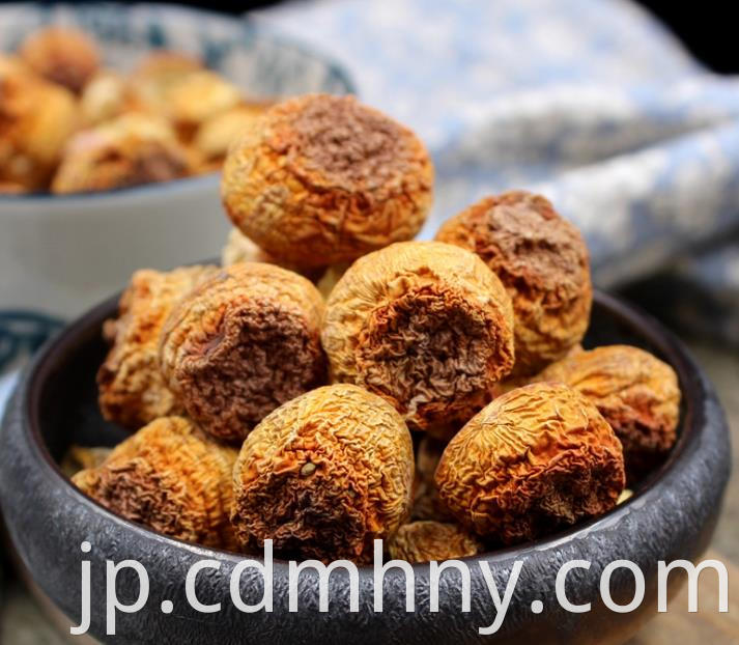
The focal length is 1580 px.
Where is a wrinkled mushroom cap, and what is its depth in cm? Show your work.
Location: (325, 181)
Opposite edges: (222, 184), (431, 179)
Size in pixels = √((431 − 222)² + (184 − 179)²) = 209 px
Actual size ≈ 3.0 cm
Depth = focal length × actual size ÷ size in pixels = 1580 × 3.0 ÷ 209 = 22.7 cm
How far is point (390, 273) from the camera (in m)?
0.209
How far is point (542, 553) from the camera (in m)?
0.199
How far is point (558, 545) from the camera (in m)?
0.200
